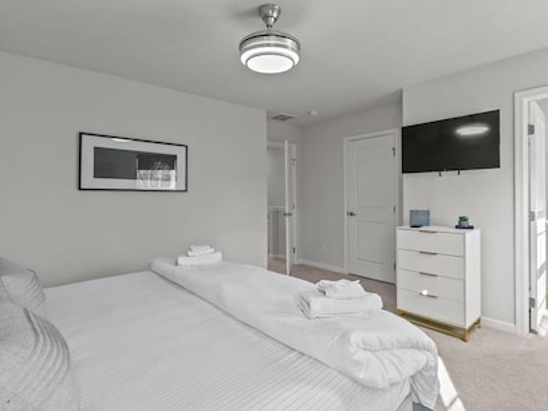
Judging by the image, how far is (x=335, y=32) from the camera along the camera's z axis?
242cm

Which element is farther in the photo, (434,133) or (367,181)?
(367,181)

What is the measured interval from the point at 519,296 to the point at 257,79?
10.2ft

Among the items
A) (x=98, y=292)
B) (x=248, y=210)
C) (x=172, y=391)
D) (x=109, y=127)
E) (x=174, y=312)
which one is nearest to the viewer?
(x=172, y=391)

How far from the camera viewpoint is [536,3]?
2.02 metres

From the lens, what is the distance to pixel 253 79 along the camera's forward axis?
3.41 meters

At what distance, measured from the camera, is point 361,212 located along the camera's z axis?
4.91m

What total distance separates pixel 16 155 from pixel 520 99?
169 inches

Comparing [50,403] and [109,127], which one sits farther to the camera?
[109,127]

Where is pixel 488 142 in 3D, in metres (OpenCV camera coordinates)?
(1.95, -0.58, 3.00)

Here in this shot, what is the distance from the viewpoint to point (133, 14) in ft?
7.18

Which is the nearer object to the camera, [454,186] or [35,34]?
[35,34]

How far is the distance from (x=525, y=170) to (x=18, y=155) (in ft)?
14.1

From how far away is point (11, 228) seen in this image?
2834 mm

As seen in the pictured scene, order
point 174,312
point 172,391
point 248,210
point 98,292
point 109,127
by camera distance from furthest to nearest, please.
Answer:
1. point 248,210
2. point 109,127
3. point 98,292
4. point 174,312
5. point 172,391

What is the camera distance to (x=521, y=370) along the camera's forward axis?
2.35 m

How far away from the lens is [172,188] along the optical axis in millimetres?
3742

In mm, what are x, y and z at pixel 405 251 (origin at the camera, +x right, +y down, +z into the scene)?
(1282, 434, 3285)

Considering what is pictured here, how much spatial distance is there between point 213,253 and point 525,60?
10.1ft

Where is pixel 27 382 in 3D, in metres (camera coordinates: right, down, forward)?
(-0.63, 0.45, 0.90)

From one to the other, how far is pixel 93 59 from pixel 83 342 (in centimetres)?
248

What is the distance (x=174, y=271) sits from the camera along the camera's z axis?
234 cm

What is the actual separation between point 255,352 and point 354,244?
3.88 metres
